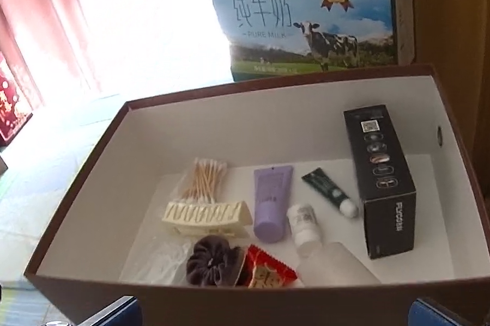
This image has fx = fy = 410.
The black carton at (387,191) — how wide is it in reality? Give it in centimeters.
roughly 5 centimeters

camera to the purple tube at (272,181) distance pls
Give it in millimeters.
roughly 454 millimeters

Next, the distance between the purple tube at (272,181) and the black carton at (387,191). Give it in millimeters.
roughly 163 millimeters

